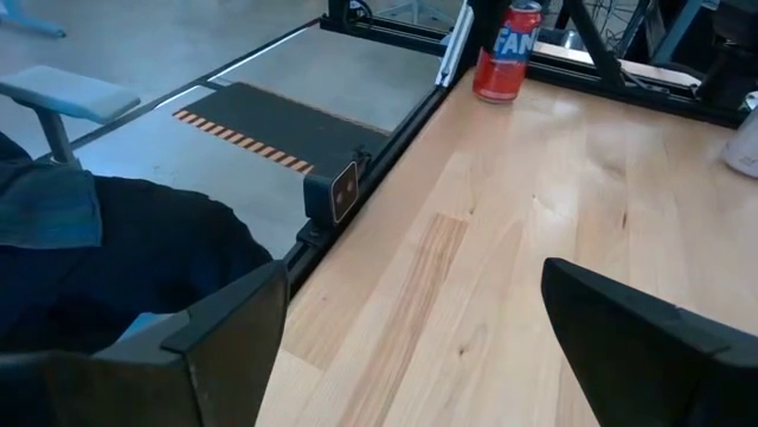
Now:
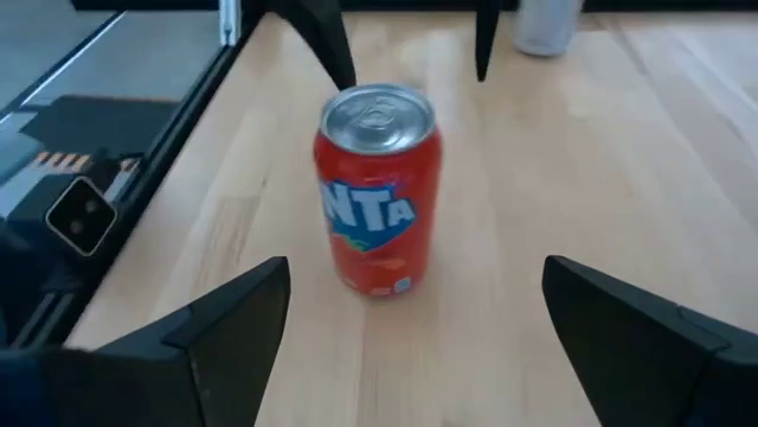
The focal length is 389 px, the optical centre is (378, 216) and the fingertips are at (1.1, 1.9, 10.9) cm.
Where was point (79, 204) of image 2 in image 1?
[346, 182]
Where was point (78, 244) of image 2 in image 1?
[335, 212]
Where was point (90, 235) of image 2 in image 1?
[342, 207]
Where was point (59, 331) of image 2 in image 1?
[302, 276]
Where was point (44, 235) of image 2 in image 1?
[322, 197]
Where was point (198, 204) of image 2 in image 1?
[414, 211]
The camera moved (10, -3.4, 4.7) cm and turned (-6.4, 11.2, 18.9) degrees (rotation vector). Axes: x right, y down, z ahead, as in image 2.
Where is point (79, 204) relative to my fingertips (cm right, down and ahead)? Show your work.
Same point in image 1: (346, 182)
Lens distortion: small
Corrected for the turn = (346, 182) rotated by (6.4, -11.2, -18.9) degrees = (250, 162)
Disparity in x = 250 - 79 = 171 px
Pixels from centre = 250 - 378 = -128 px
Depth = (focal length * move right - pixels from centre * move ahead) / disparity = (389 * 10 - (-128) * 4.7) / 171 = (3890 - (-601.6)) / 171 = 4491.6 / 171 = 26.3 cm
Right of the camera ≈ -20.5 cm
Down from the camera ≈ -0.8 cm
From the fingertips = (right, down, depth) - fingertips = (-20.5, -0.8, 26.3) - (1.1, 1.9, 10.9) = (-21.6, -2.7, 15.4) cm
Would the fingertips close on that exact spot? no
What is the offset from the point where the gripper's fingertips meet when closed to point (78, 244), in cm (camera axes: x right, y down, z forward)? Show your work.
Same point in image 1: (335, 212)
Lens distortion: small
Corrected for the turn = (335, 212) rotated by (6.4, -11.2, -18.9) degrees = (250, 196)
Disparity in x = 250 - 78 = 172 px
Pixels from centre = 250 - 378 = -128 px
Depth = (focal length * move right - pixels from centre * move ahead) / disparity = (389 * 10 - (-128) * 4.7) / 172 = (3890 - (-601.6)) / 172 = 4491.6 / 172 = 26.1 cm
Right of the camera ≈ -20.4 cm
Down from the camera ≈ 1.9 cm
From the fingertips = (right, down, depth) - fingertips = (-20.4, 1.9, 26.1) - (1.1, 1.9, 10.9) = (-21.5, 0.0, 15.2) cm
Would the fingertips close on that exact spot? no
